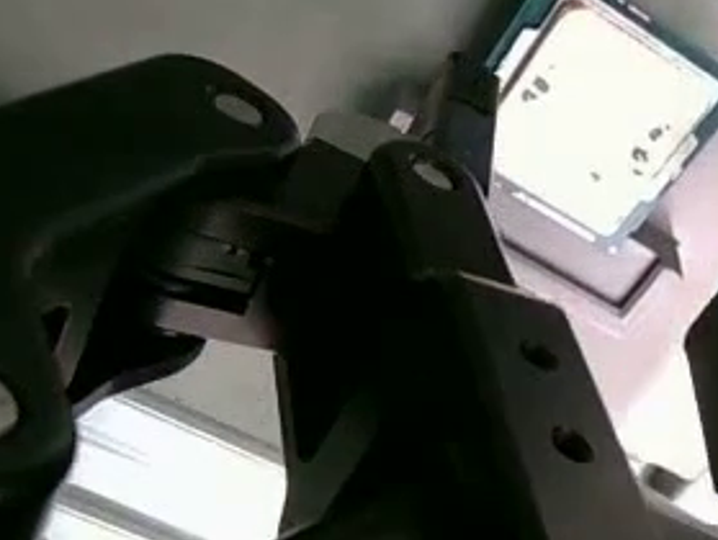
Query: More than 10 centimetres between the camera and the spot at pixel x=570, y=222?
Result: Yes.
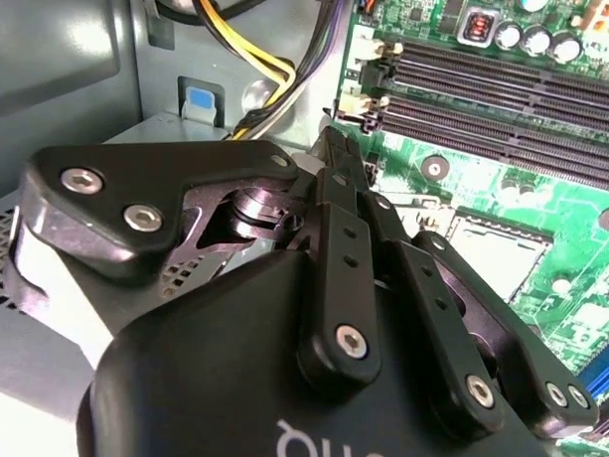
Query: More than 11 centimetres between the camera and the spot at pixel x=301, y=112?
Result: Yes.
